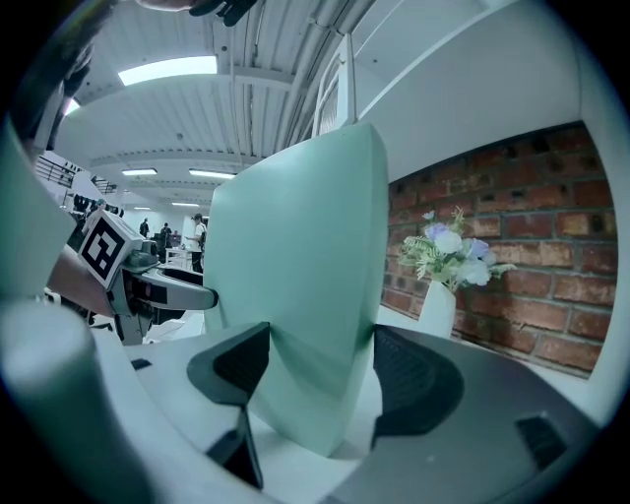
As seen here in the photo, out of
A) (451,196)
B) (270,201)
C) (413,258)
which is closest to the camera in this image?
(270,201)

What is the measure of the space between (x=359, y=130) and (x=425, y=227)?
43.7 cm

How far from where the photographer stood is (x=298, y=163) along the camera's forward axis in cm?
9.6

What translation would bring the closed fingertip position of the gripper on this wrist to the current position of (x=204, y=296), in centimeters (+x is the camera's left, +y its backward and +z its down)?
(11.6, -2.8, -0.6)

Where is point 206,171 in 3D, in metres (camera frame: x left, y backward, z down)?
(2.488, -2.592, -1.819)

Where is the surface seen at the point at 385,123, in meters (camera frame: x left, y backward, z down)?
(-0.133, -0.225, -0.259)

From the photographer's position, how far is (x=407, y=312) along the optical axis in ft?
1.40

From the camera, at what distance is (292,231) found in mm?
97

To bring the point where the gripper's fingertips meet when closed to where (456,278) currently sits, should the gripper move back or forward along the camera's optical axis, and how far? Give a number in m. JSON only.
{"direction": "forward", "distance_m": 0.090}

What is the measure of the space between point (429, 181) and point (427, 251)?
322 mm

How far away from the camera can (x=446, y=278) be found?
0.694 feet

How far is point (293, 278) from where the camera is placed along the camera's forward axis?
0.312 feet

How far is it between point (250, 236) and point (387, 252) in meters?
0.53

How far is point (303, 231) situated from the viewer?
94mm

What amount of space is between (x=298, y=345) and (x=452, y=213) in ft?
1.53

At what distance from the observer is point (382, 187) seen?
3.33 inches

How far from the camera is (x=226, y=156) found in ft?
8.26

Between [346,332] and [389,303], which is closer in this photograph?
[346,332]

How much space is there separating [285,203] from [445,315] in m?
0.31

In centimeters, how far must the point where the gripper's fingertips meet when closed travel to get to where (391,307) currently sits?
49.1

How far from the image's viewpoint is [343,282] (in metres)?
0.08

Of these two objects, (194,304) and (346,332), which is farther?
(194,304)

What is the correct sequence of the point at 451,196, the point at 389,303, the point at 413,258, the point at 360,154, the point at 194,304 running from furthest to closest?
1. the point at 389,303
2. the point at 451,196
3. the point at 413,258
4. the point at 194,304
5. the point at 360,154

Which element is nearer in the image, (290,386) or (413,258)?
(290,386)

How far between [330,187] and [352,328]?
0.08 meters

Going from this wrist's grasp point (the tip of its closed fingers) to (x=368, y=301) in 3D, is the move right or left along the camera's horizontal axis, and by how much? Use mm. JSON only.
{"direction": "right", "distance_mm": 36}

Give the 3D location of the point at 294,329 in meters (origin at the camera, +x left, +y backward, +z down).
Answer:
(0.016, -0.093, 0.051)
